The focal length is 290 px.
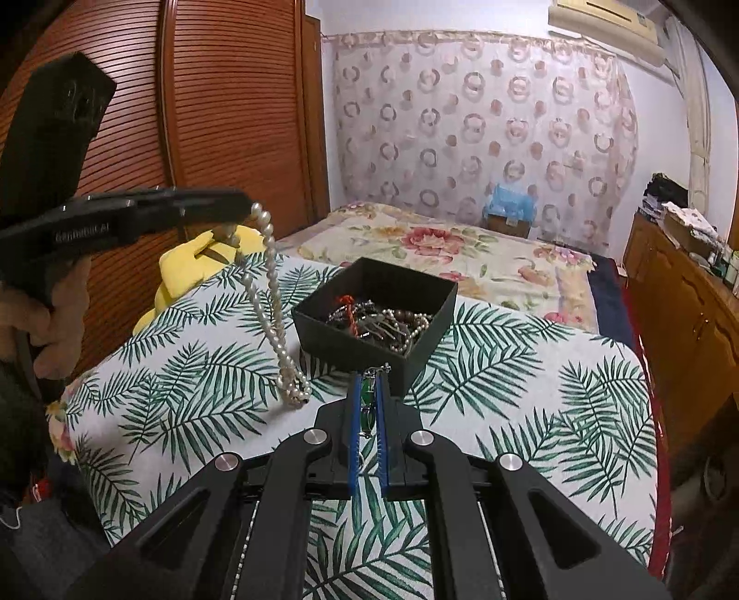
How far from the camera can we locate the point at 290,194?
1.26 m

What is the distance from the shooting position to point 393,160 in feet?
6.52

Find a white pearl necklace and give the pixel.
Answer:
(276, 314)

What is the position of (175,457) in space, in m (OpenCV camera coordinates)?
(-0.181, 0.138, 0.196)

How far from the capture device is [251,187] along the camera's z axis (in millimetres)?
1040

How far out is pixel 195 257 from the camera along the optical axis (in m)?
0.68

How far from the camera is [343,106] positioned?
1.86m

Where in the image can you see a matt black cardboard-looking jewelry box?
(377, 318)

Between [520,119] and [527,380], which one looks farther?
[520,119]

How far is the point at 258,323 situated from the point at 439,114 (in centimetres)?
201.7

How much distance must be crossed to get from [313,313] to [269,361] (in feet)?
0.24

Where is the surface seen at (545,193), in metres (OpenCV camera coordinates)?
(1.244, -0.828, 1.596)

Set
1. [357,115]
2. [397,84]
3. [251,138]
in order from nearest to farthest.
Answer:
1. [251,138]
2. [397,84]
3. [357,115]

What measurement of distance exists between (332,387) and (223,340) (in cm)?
16.4

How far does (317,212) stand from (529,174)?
1.47 metres

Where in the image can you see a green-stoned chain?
(367,409)

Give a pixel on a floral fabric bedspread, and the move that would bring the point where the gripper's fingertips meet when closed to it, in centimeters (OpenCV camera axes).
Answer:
(439,249), offset (29.6, -29.4, 101.5)

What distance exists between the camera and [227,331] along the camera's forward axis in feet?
1.11

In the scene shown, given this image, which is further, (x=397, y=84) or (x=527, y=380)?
(x=397, y=84)

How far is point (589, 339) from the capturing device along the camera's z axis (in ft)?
0.93

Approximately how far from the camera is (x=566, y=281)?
0.93m
